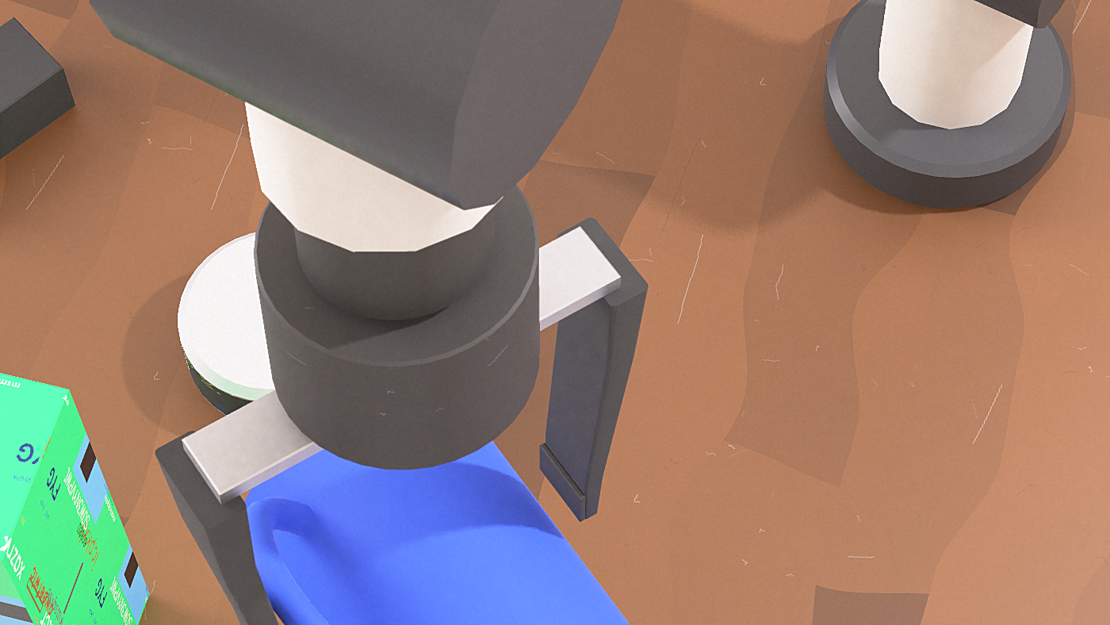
Which is closer to the camera if you compare the point at column 5, row 488 and the point at column 713, row 154?
=> the point at column 5, row 488
Distance between the point at column 713, row 154 and the point at column 5, row 488 please
=> 417 millimeters
Is the point at column 497, row 212 nearer the camera than the point at column 204, row 147 is?
=> yes
